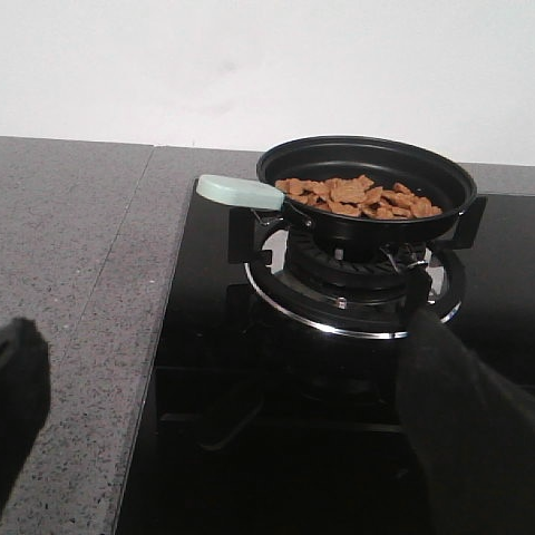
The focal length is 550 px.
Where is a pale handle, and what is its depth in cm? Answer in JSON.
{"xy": [227, 190], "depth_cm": 32.6}
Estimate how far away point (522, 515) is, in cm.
7.2
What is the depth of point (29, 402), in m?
0.09
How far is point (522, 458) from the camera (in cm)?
7.3
